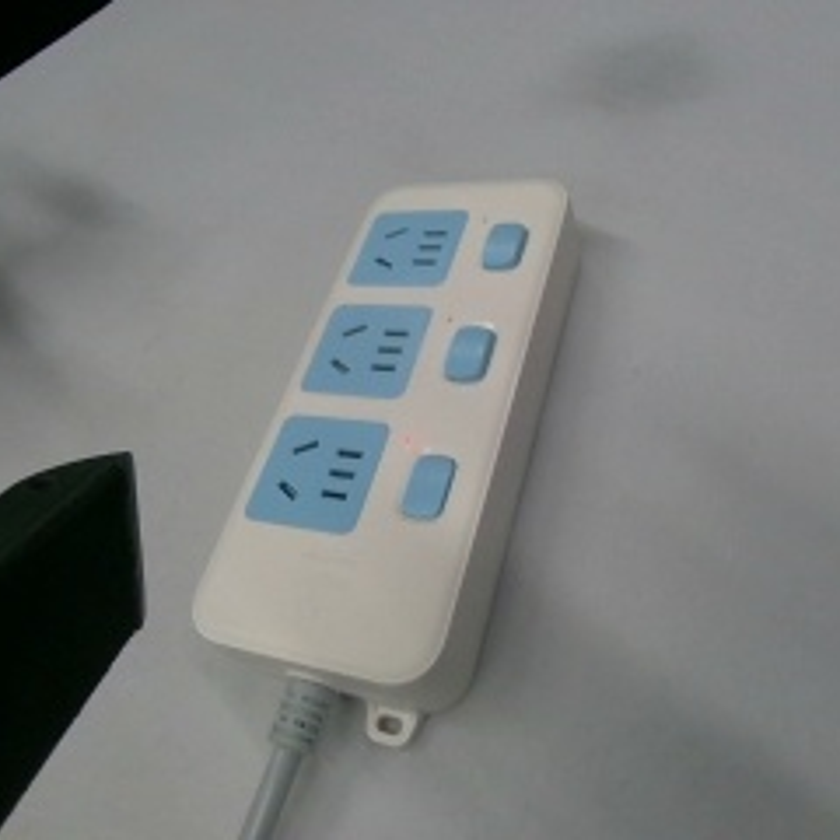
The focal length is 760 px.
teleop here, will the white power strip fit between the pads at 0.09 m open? Yes
